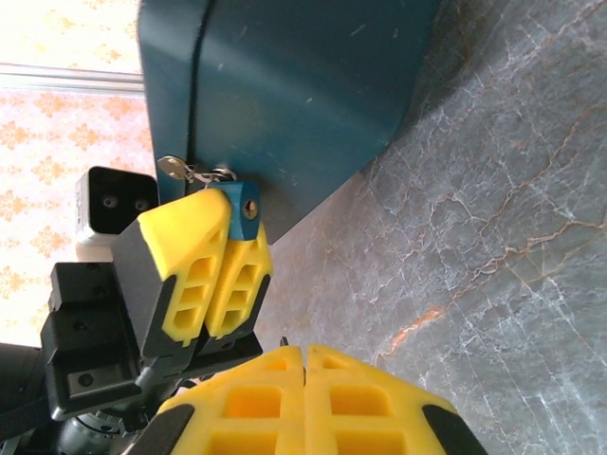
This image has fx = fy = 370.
Which one is more distant from the lens: the surface at (x=378, y=434) or the key at (x=172, y=170)? Format: JSON
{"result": "key at (x=172, y=170)"}
Which of the blue padlock at (x=244, y=209) and the surface at (x=361, y=205) is at the greater distance from the camera? Format: JSON
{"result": "surface at (x=361, y=205)"}
Report the point-to-point distance between the surface at (x=361, y=205) and the key at (x=172, y=170). (Unit: meters) A rough figure will do. Format: JSON
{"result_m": 0.12}
From where the camera stands, is the dark box at (x=303, y=85) or the surface at (x=39, y=429) closer? Format: JSON
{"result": "dark box at (x=303, y=85)"}
At what distance from the camera does the surface at (x=238, y=173) appear in meters? A rough figure will do. Format: JSON
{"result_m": 0.16}
distance from camera to the surface at (x=229, y=92) in meters? A rough figure will do. Format: JSON
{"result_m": 0.11}
need distance the blue padlock at (x=244, y=209) to the dark box at (x=303, y=85)
(Unit: meters) A rough figure will do. Format: JSON
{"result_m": 0.06}
